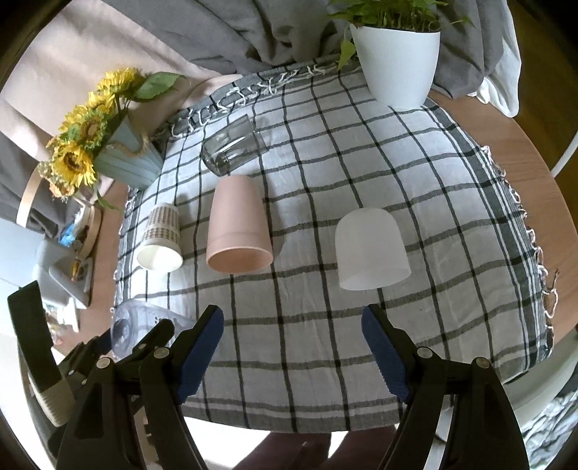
Suppose a pointer is wrongly resting on the small white cup located at [370, 250] instead of the tan cup located at [239, 240]. To fix it, should it slide left or right in the picture? Left
Which way would a fan aimed from the small white cup located at [370, 250] at the tan cup located at [239, 240] push the air, right or left as seen by the camera? Left
